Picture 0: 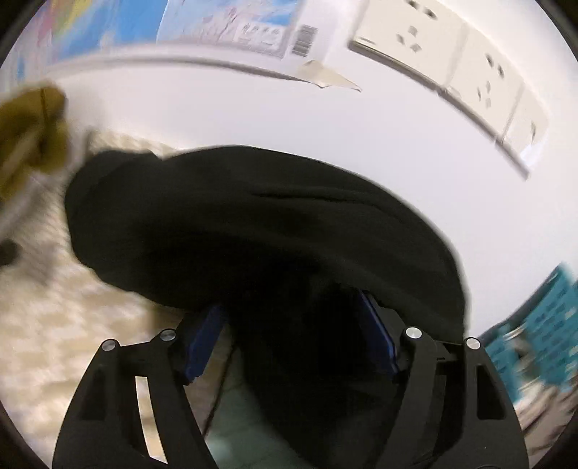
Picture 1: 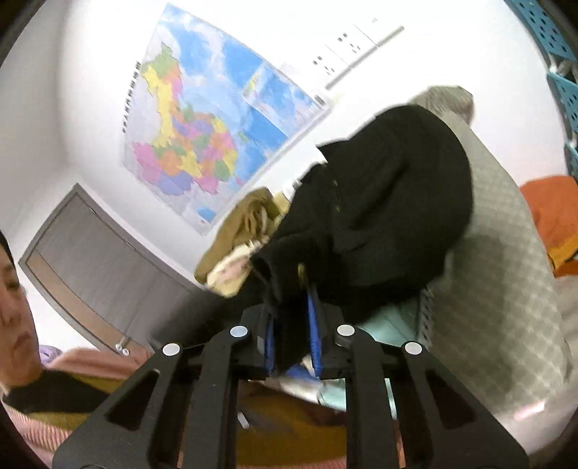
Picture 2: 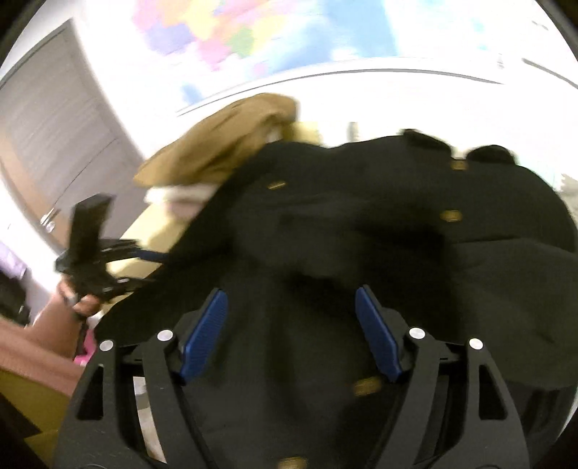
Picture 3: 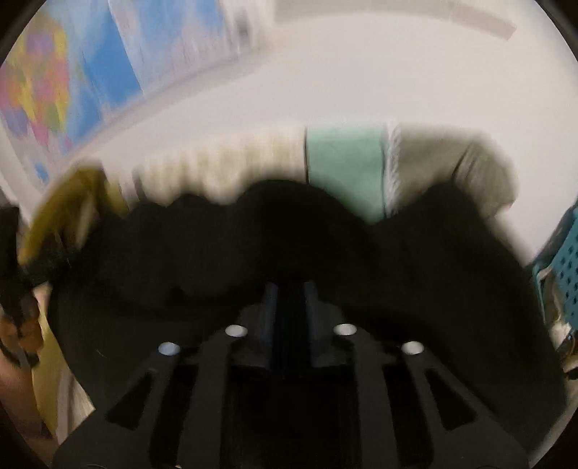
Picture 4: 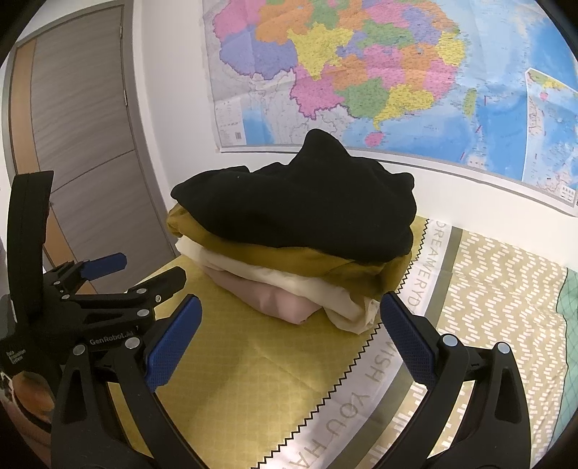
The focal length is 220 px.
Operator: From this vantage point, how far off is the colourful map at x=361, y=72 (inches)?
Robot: 10.9
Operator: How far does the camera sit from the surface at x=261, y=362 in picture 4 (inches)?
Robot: 8.7
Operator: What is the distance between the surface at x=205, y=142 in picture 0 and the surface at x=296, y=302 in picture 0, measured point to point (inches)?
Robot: 7.0
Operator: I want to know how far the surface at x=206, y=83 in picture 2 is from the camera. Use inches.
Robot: 18.0
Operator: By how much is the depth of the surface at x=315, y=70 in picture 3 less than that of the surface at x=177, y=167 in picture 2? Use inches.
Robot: 8.2
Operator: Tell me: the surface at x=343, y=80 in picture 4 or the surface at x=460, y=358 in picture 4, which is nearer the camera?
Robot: surface at x=460, y=358 in picture 4
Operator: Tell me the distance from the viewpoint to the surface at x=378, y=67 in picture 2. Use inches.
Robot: 9.4
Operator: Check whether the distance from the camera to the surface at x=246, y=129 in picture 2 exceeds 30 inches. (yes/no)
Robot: no
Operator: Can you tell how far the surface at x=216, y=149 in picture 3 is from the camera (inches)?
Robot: 9.8
